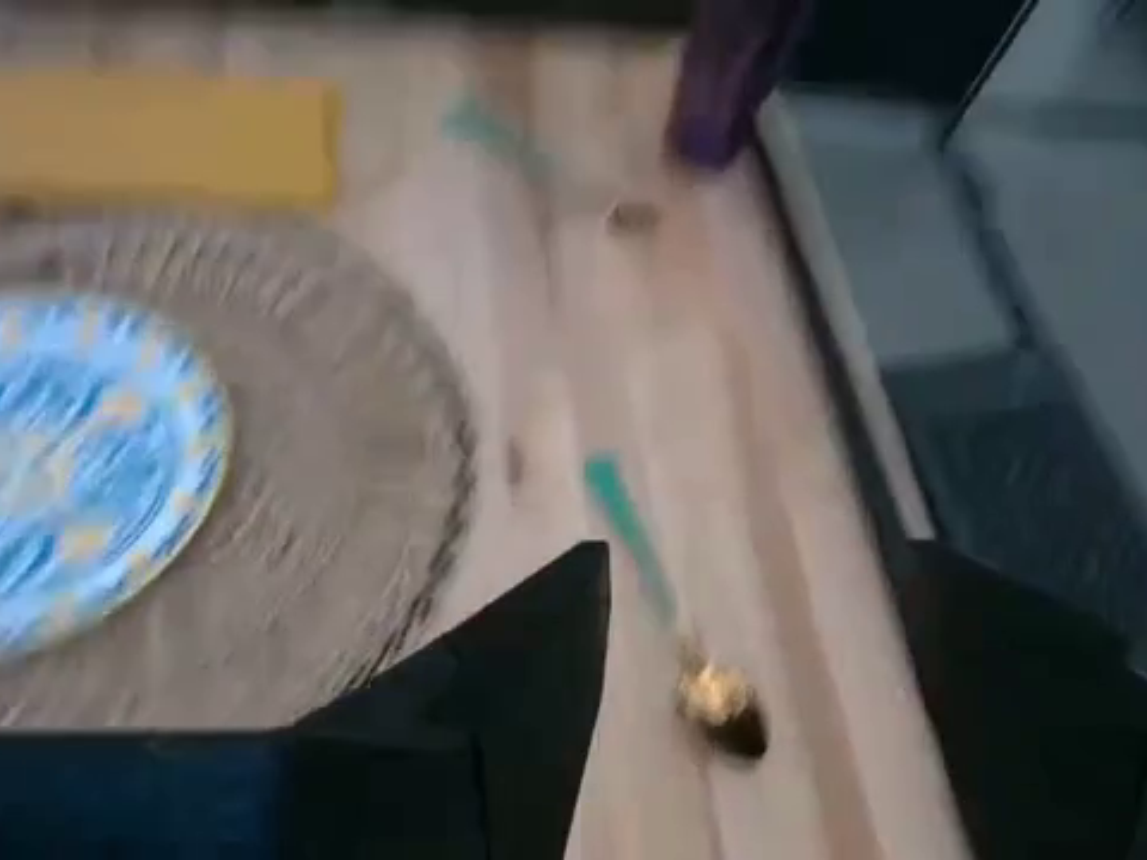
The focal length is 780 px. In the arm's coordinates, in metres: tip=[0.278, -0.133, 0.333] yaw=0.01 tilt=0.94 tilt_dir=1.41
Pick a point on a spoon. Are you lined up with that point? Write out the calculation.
Spoon: at (713, 693)
Going straight down, the gripper lands at: (547, 821)
Error right in the picture ≈ 0.084 m
Error up in the picture ≈ 0.064 m
Picture right, in the arm's axes = (cos(yaw), sin(yaw)) = (cos(0.01), sin(0.01)) = (1.000, 0.010)
Picture up, in the arm's axes = (-sin(yaw), cos(yaw)) = (-0.010, 1.000)
Move = error right × picture right + error up × picture up = 0.084 × (1.000, 0.010) + 0.064 × (-0.010, 1.000) = (0.083, 0.065) m
New position = tip + move = (0.278, -0.133) + (0.083, 0.065) = (0.361, -0.068) m
Distance to move = √(0.083² + 0.065²) = 0.105 m
Lined up (within 0.02 m)? 0.105 ≥ 0.02, so no
